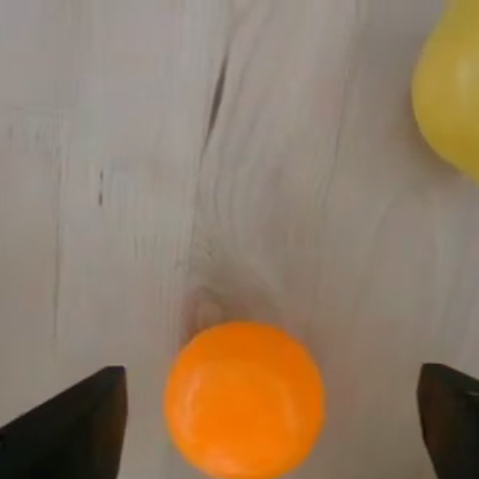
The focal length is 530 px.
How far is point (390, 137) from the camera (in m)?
0.178
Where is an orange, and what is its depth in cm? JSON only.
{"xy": [244, 405], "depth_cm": 15.3}
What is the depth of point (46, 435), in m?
0.073
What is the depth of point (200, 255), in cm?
18.9
